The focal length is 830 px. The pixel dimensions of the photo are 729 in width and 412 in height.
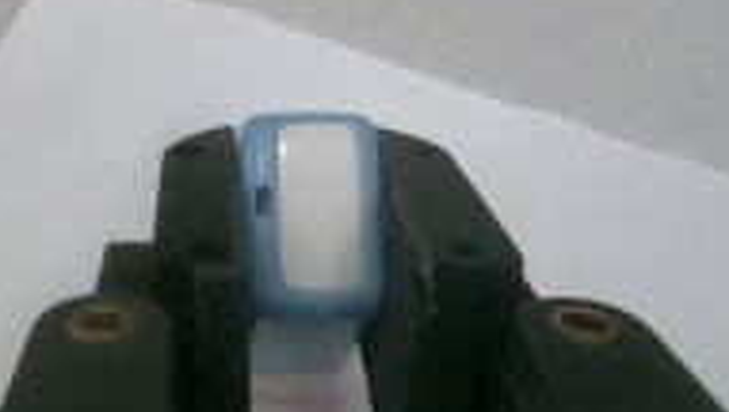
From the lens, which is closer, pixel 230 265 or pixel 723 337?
pixel 230 265

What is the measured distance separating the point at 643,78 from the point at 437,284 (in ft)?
0.287

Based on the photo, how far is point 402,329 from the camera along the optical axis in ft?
0.301

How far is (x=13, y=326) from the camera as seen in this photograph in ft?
0.393

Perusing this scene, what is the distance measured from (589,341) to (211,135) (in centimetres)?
6.0

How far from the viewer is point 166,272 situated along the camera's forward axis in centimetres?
8.4

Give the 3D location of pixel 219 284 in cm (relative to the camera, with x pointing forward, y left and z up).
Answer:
(8.3, 1.5, -0.8)

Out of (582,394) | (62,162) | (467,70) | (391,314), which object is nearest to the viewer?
(582,394)

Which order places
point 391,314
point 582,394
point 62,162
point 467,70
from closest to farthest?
point 582,394, point 391,314, point 62,162, point 467,70

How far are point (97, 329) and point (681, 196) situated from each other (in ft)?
0.342

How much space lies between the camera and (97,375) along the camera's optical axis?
0.069 meters

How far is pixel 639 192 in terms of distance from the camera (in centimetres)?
14.5

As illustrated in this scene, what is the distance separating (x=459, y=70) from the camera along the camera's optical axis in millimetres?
153

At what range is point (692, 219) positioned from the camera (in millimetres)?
145

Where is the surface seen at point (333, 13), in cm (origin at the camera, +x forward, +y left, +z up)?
(15.6, 0.6, 3.5)

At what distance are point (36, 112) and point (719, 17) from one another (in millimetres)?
123

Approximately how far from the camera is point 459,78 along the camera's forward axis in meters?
0.153

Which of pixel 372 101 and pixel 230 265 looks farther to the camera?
pixel 372 101

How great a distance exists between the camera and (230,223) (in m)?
0.092

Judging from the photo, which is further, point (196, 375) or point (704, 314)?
point (704, 314)

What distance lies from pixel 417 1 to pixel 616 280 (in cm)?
6.1

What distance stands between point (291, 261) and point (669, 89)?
0.088 m

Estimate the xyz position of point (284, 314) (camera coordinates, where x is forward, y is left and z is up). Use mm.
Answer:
(98, 10, -13)
